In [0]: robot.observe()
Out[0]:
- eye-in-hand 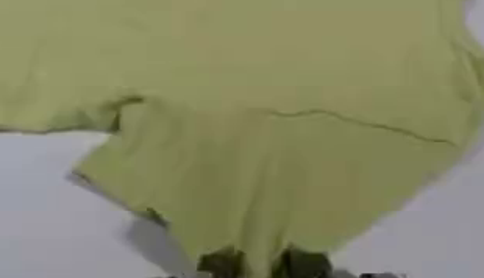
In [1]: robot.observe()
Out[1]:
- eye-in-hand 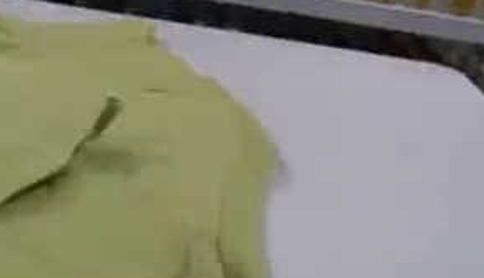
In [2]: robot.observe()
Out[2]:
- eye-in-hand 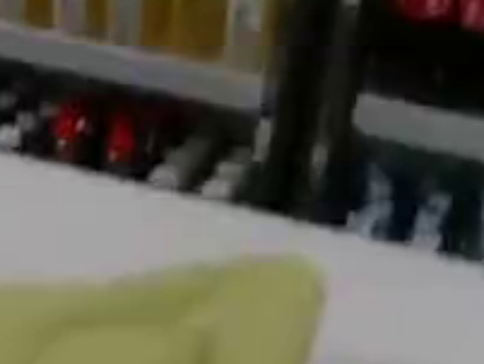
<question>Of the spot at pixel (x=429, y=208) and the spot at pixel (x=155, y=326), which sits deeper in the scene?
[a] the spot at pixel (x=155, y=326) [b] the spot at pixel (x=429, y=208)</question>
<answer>[b] the spot at pixel (x=429, y=208)</answer>
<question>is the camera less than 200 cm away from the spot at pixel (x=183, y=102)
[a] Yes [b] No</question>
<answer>[a] Yes</answer>
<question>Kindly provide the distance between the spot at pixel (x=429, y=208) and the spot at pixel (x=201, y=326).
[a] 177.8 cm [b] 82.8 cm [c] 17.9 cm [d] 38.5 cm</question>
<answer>[b] 82.8 cm</answer>
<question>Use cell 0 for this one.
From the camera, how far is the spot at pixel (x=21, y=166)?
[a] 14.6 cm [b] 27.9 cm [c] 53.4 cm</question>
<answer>[b] 27.9 cm</answer>
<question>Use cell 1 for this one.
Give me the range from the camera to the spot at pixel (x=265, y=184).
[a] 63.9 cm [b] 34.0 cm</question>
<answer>[b] 34.0 cm</answer>
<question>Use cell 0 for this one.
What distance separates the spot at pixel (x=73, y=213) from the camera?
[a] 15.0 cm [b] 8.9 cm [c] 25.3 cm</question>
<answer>[c] 25.3 cm</answer>
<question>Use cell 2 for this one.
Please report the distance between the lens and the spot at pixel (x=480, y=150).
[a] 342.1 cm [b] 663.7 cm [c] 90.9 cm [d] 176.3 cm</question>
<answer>[c] 90.9 cm</answer>
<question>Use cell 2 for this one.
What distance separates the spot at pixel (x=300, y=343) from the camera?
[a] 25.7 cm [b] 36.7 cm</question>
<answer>[a] 25.7 cm</answer>
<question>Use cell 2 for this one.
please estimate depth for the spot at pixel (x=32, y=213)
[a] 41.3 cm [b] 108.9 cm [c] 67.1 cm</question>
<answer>[a] 41.3 cm</answer>
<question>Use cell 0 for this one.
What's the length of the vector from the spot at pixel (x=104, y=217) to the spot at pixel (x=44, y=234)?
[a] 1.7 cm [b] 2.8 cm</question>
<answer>[b] 2.8 cm</answer>
